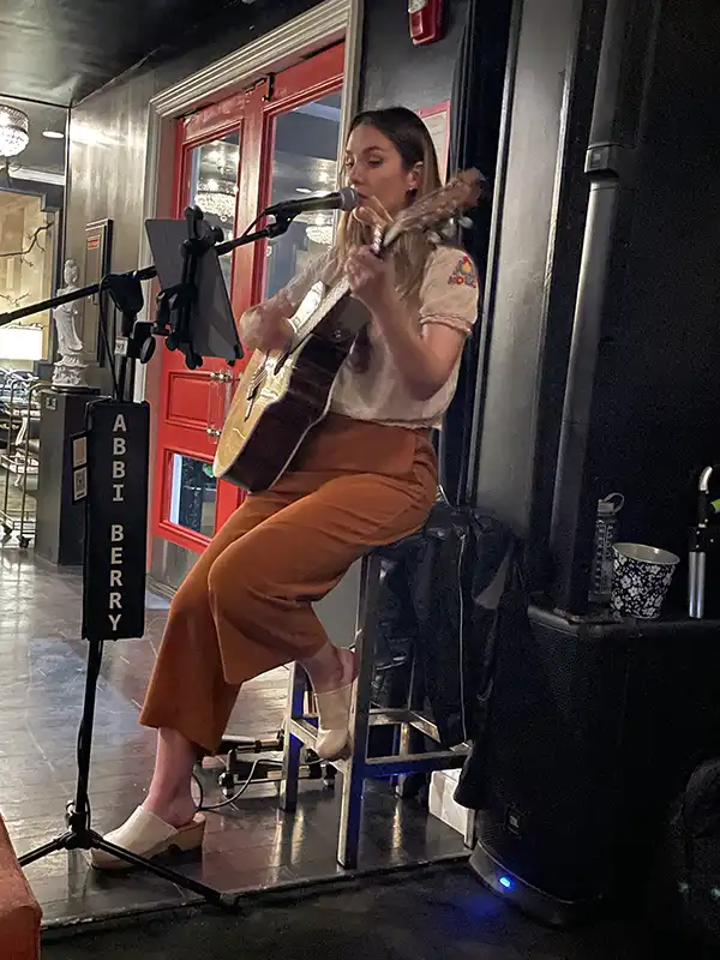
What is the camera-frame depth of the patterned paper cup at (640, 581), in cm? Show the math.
Edge pixels: (643, 544), (643, 619)
Actual size across the view ≈ 14.5 cm
Apparent size = 619 - 544 = 75 px
Focal length ≈ 980 px
Depth = focal length · actual size / apparent size = 980 · 14.5 / 75 = 189.5 cm
